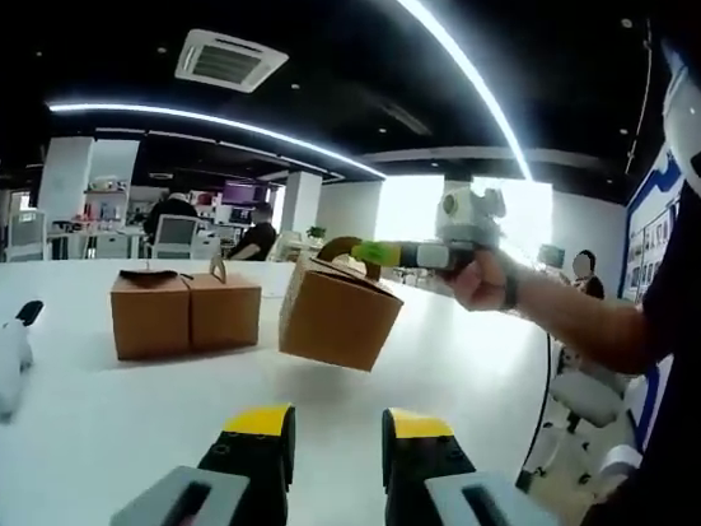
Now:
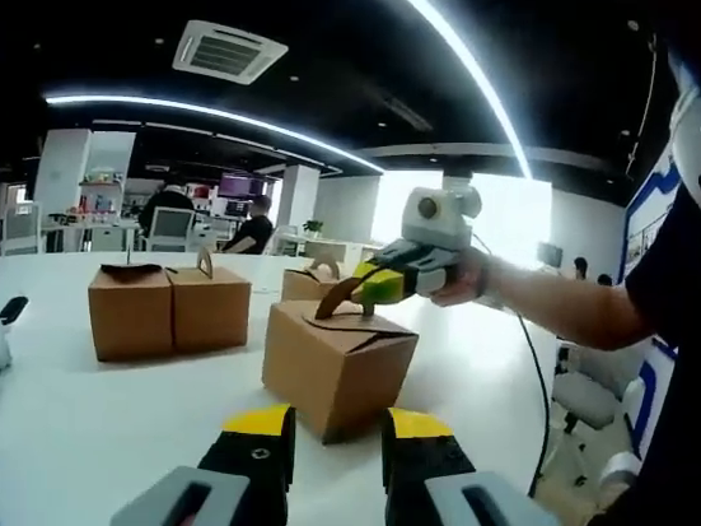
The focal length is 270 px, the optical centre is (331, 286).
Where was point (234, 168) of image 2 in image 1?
[238, 176]
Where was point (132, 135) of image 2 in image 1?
[136, 143]
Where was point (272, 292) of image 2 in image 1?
[279, 297]
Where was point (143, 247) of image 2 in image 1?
[148, 254]
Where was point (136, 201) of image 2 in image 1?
[140, 209]
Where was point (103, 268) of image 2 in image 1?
[122, 273]
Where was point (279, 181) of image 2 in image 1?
[282, 188]
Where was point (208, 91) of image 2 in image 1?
[210, 99]
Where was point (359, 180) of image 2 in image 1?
[361, 185]
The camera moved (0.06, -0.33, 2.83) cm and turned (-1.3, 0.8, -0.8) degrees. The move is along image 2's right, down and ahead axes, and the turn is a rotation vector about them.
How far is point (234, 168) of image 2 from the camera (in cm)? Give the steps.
Same point in image 1: (238, 176)
Lens distortion: too large to triangulate
Estimated depth ≈ 543.2 cm
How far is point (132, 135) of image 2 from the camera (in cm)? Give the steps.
Same point in image 1: (136, 143)
Lens distortion: too large to triangulate
Estimated depth ≈ 260.2 cm
